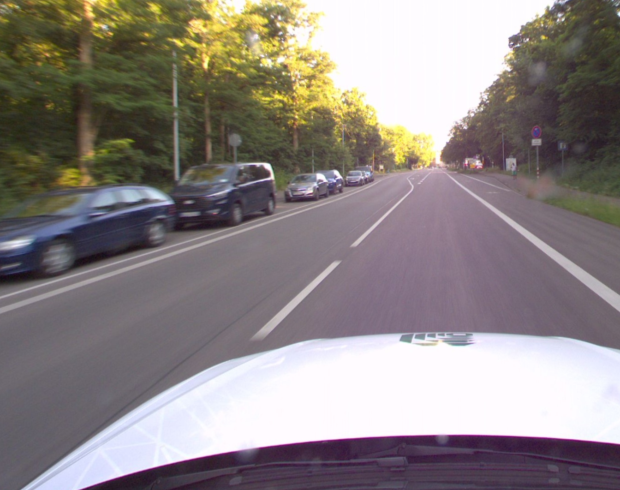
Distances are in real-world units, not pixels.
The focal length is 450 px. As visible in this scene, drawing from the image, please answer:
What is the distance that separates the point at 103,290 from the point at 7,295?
1461mm

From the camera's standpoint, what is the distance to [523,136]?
109ft

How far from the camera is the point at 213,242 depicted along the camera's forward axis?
461 inches

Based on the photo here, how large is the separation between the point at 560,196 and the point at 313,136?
3300 cm

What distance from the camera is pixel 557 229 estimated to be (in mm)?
9868

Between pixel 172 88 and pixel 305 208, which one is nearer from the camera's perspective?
pixel 305 208

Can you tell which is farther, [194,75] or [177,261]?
[194,75]

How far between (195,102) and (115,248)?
23690 millimetres

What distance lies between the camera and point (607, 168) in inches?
839

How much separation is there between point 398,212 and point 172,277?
9.21 metres

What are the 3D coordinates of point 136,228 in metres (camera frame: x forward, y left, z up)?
(10.77, 3.45, 0.45)

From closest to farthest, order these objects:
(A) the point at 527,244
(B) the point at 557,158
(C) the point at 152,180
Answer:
(A) the point at 527,244 < (C) the point at 152,180 < (B) the point at 557,158

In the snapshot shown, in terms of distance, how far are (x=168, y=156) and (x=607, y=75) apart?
2539 centimetres

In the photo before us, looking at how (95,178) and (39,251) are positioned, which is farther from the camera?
(95,178)

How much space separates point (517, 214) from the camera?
13.2 m

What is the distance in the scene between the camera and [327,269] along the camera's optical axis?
7192 millimetres

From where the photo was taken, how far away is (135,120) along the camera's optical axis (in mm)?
25607

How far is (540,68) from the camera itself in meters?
30.0

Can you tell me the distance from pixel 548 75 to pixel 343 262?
28750mm

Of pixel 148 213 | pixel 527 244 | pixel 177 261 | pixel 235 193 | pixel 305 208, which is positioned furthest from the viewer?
pixel 305 208

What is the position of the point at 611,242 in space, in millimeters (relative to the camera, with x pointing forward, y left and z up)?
(7841, -5909, -77)

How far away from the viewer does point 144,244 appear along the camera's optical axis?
37.7 feet

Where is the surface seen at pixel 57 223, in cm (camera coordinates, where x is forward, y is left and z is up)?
(912, 412, 49)
